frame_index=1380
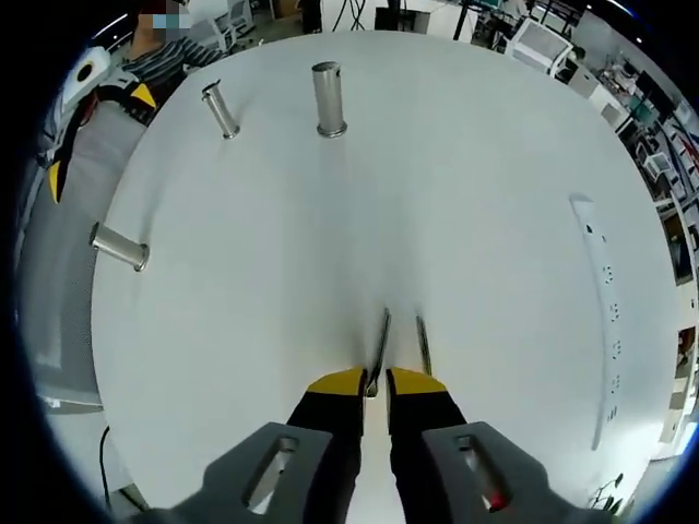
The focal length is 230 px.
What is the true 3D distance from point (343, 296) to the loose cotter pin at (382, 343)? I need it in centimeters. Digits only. 3.7
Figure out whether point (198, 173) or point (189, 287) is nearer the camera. point (189, 287)
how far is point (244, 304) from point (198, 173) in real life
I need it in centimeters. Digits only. 14.3
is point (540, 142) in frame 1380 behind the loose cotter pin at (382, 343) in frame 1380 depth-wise Yes.
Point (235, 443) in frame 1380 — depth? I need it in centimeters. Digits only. 10.7
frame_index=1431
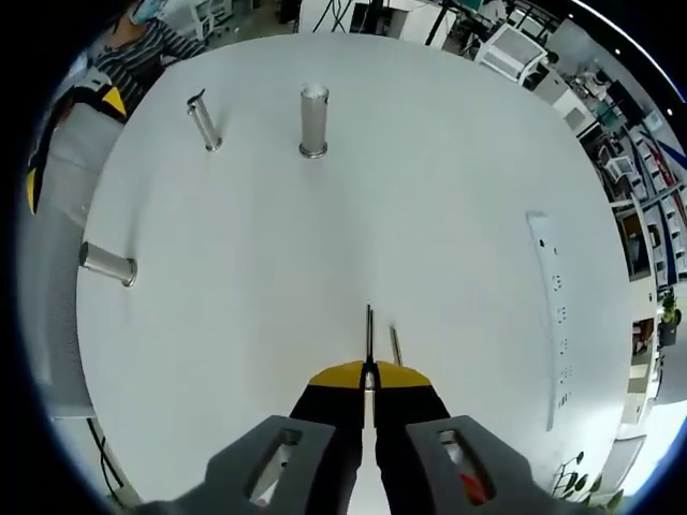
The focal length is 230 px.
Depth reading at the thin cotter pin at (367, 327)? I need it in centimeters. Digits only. 15.2
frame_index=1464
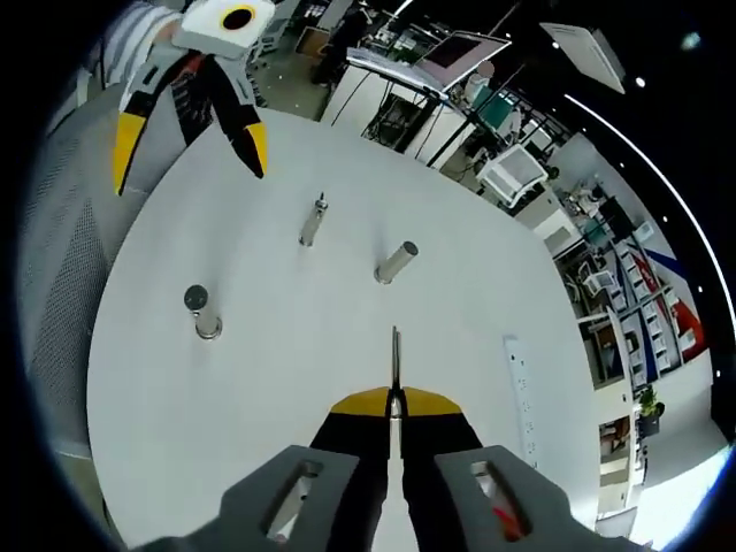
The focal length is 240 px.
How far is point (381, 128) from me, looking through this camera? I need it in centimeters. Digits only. 217.2
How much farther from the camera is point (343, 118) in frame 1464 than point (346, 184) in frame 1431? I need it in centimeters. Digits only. 144.3
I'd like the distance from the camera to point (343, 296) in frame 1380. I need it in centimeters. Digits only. 13.9
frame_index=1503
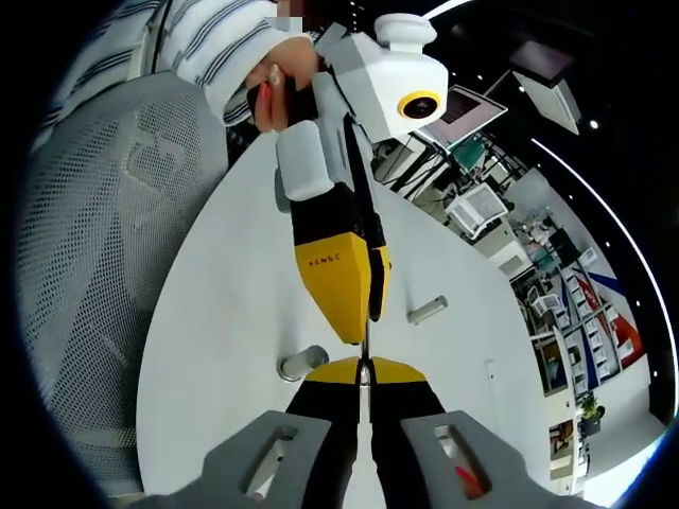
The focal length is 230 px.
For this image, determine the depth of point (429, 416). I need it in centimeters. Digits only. 5.7
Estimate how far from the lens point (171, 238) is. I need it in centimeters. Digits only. 19.6
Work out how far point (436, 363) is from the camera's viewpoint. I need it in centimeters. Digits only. 31.1
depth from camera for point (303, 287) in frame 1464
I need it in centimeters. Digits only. 24.4
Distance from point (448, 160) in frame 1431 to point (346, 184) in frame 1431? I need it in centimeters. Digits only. 11.4
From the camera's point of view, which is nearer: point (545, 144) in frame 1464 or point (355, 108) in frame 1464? point (355, 108) in frame 1464
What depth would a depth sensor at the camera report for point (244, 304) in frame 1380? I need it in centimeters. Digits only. 13.5
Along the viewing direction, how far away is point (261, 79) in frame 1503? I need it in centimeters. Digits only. 10.0
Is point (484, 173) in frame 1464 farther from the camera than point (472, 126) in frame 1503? Yes.
